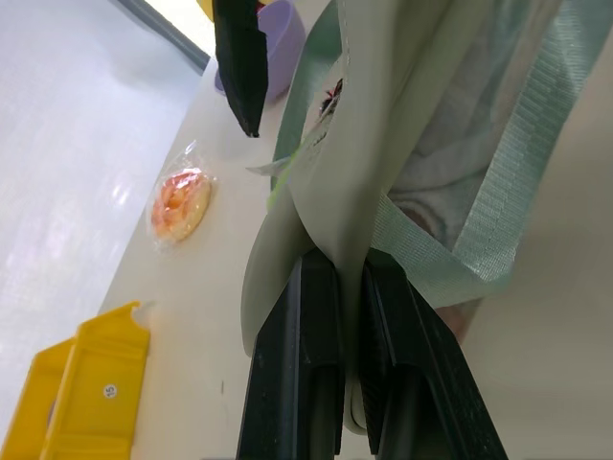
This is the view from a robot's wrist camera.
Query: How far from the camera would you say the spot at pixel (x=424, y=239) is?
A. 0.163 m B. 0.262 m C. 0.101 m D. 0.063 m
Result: C. 0.101 m
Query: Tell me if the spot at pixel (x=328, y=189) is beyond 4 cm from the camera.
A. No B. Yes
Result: B. Yes
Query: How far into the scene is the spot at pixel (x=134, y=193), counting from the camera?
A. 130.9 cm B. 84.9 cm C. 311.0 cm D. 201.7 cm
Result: B. 84.9 cm
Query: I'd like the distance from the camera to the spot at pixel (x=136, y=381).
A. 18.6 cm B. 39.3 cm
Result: B. 39.3 cm
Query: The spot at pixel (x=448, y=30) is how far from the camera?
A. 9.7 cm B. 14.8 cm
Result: A. 9.7 cm
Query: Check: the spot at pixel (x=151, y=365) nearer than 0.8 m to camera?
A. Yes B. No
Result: A. Yes
